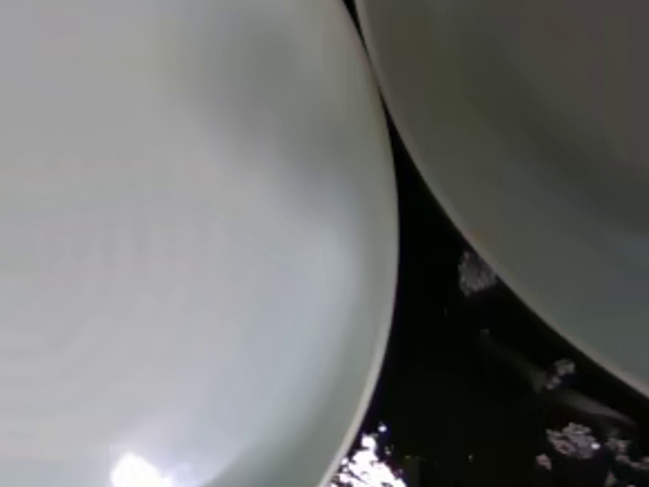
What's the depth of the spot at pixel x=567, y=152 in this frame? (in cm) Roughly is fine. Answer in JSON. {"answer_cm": 14}
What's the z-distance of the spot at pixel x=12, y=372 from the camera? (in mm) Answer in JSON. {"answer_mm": 167}
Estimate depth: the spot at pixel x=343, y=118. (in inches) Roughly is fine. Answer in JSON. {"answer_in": 6}
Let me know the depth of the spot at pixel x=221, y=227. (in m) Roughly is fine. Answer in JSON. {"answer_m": 0.15}
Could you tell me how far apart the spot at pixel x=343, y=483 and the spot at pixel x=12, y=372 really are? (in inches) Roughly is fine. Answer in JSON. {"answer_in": 3}
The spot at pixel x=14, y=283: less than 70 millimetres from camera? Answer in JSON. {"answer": false}
